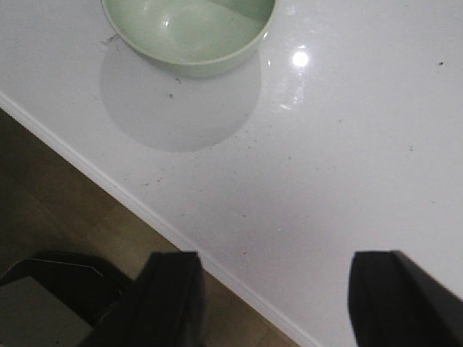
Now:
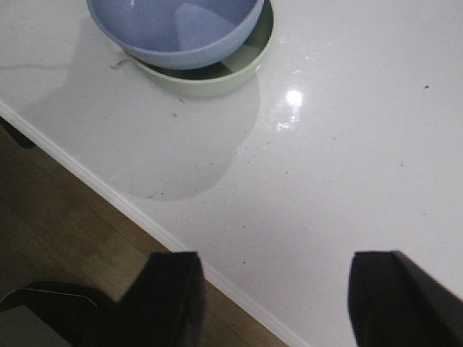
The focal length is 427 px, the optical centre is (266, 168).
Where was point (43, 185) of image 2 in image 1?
[45, 154]
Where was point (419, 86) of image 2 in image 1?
[432, 62]
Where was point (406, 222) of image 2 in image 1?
[414, 210]
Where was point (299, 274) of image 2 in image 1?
[301, 265]
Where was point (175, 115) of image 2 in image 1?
[171, 96]
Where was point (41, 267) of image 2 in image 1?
[46, 237]
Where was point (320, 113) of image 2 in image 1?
[325, 93]
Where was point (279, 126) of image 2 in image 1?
[281, 107]
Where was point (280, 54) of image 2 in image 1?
[283, 27]
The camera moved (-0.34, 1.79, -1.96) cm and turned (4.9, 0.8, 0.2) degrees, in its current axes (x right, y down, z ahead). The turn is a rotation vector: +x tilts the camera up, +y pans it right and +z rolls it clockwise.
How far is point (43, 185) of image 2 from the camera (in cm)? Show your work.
In image 1: (45, 154)
Lens distortion: small
Corrected for the turn = (45, 154) rotated by (-4.9, -0.8, -0.2) degrees = (37, 191)
Disparity in x = 37 - 43 = -6 px, too small to triangulate
Depth by eye ≈ 110.4 cm
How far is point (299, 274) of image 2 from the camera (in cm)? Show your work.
In image 1: (301, 265)
Lens distortion: small
Corrected for the turn = (301, 265) rotated by (-4.9, -0.8, -0.2) degrees = (296, 304)
Disparity in y = 304 - 274 = 30 px
Pixels from centre = 304 - 168 = 136 px
Depth = (focal length · move down - pixels from centre · move ahead) / disparity = (427 · 1.79 - 136 · (-1.96)) / 30 = (764.33 - (-266.56)) / 30 = 1030.89 / 30 = 34.4 cm
